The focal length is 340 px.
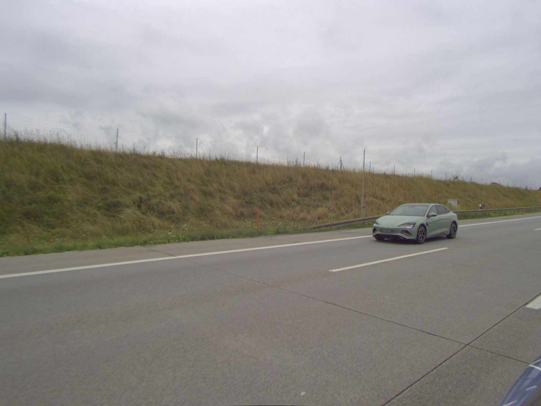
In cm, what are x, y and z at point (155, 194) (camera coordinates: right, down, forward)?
(-601, -45, 1754)

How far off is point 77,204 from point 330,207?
16.4m

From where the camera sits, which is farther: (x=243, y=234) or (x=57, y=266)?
(x=243, y=234)

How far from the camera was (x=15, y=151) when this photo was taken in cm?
1558

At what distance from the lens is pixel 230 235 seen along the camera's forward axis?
14266 millimetres

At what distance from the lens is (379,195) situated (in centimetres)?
3086

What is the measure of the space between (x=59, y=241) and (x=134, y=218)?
3.32 meters

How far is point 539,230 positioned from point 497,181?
52.1 meters

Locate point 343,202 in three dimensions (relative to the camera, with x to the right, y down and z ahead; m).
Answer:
(5.65, -0.03, 25.90)

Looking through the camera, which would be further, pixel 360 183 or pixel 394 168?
pixel 394 168

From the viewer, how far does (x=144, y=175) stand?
18.5 meters

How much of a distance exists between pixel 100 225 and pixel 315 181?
659 inches

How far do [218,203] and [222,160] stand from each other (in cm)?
523

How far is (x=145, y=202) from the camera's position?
16.6 metres

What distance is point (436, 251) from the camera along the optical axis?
1011 cm

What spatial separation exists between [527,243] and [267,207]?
43.3 feet

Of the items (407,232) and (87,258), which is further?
(407,232)

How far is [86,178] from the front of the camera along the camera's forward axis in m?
16.3

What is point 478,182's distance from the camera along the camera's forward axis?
185 ft

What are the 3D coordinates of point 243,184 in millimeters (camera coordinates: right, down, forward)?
(-1735, -1137, 21856)

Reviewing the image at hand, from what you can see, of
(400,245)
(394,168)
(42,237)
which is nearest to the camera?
(400,245)

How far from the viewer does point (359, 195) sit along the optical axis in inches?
1132

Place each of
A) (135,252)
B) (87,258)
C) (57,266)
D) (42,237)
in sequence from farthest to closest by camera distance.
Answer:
(42,237) > (135,252) > (87,258) > (57,266)
